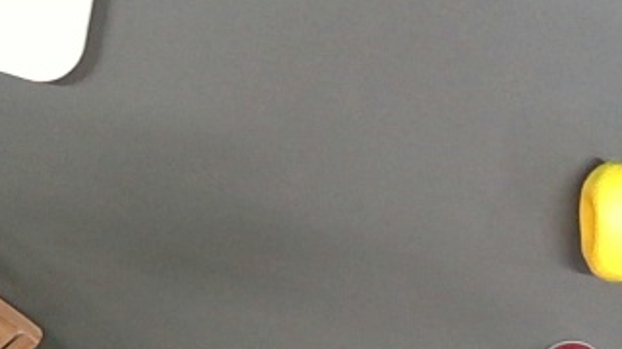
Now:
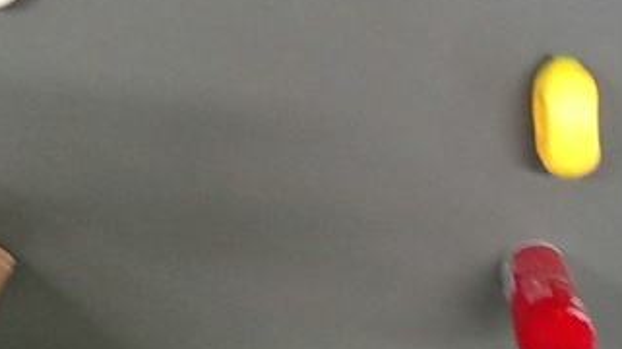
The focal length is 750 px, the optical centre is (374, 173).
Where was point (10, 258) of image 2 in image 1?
[38, 331]
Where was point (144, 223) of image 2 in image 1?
[179, 303]
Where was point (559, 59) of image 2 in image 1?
[609, 163]
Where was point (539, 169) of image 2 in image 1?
[583, 270]
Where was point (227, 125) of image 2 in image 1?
[272, 209]
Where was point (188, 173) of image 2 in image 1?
[228, 255]
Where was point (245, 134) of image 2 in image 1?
[289, 220]
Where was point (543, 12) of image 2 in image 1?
[595, 116]
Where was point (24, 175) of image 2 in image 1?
[60, 248]
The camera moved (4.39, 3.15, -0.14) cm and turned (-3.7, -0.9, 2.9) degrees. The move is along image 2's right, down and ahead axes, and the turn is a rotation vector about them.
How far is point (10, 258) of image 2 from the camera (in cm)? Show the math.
Same point in image 1: (38, 331)
Lens distortion: small
Corrected for the turn = (38, 331) rotated by (3.7, 0.9, -2.9) degrees = (63, 296)
Disparity in x = 63 - 10 = 53 px
Pixels from centre = 63 - 374 = -311 px
Depth = (focal length * move right - pixels from centre * move ahead) / disparity = (750 * 4.39 - (-311) * (-0.14)) / 53 = (3292.5 - 43.54) / 53 = 3248.96 / 53 = 61.3 cm
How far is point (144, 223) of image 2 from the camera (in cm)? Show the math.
Same point in image 1: (179, 303)
Lens distortion: small
Corrected for the turn = (179, 303) rotated by (3.7, 0.9, -2.9) degrees = (199, 262)
Disparity in x = 199 - 144 = 55 px
Pixels from centre = 199 - 374 = -175 px
Depth = (focal length * move right - pixels from centre * move ahead) / disparity = (750 * 4.39 - (-175) * (-0.14)) / 55 = (3292.5 - 24.5) / 55 = 3268 / 55 = 59.4 cm
